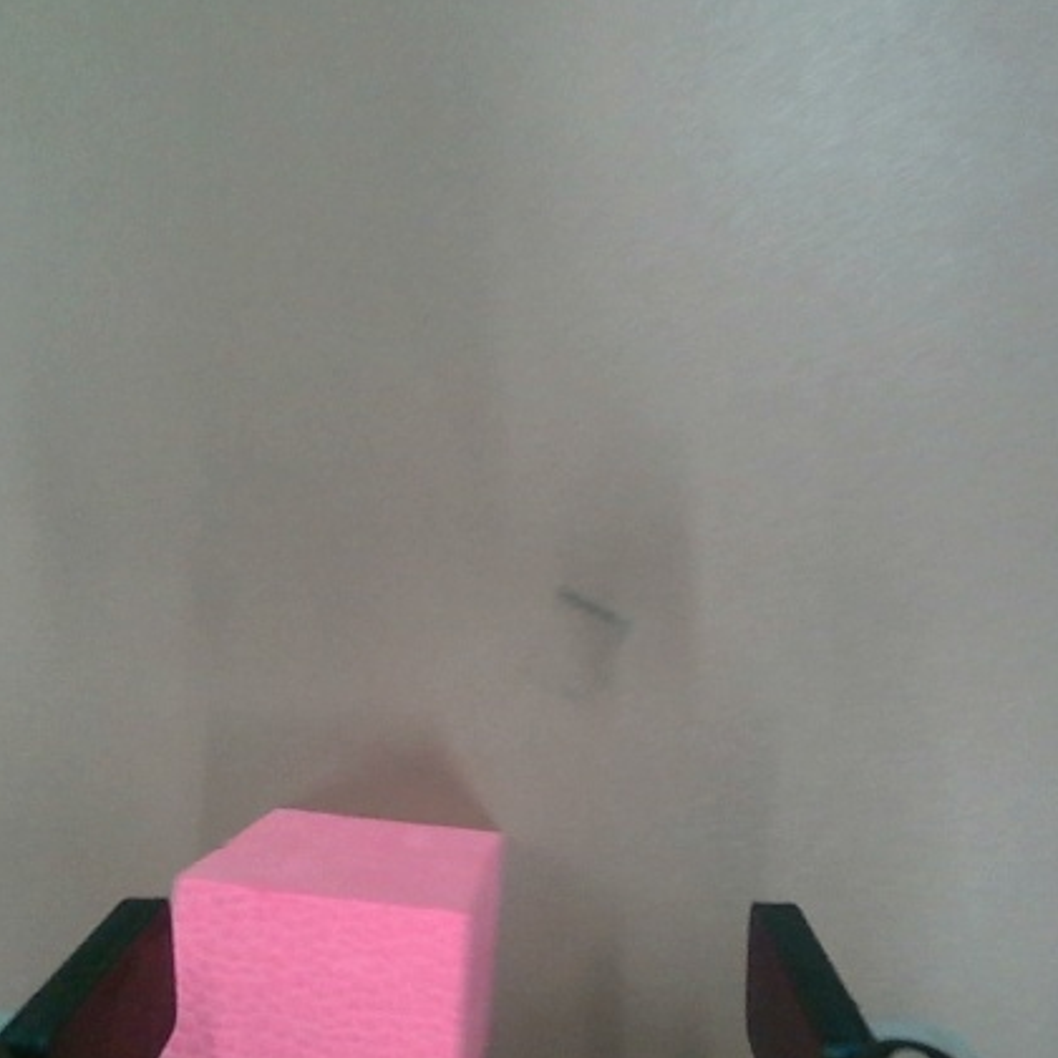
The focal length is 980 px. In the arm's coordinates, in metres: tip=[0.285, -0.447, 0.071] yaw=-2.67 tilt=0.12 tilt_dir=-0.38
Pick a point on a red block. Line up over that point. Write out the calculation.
Red block: pixel (338, 983)
Where the gripper would land: (467, 943)
Error right in the picture ≈ -0.022 m
Error up in the picture ≈ -0.007 m
Picture right, in the arm's axes = (cos(yaw), sin(yaw)) = (cos(-2.67), sin(-2.67)) = (-0.891, -0.454)
Picture up, in the arm's axes = (-sin(yaw), cos(yaw)) = (0.454, -0.891)
Move = error right × picture right + error up × picture up = -0.022 × (-0.891, -0.454) + (-0.007) × (0.454, -0.891) = (0.016, 0.016) m
New position = tip + move = (0.285, -0.447) + (0.016, 0.016) = (0.301, -0.431) m
Distance to move = √(0.016² + 0.016²) = 0.023 m
Already lined up (within 0.02 m)? 0.023 ≥ 0.02, so no
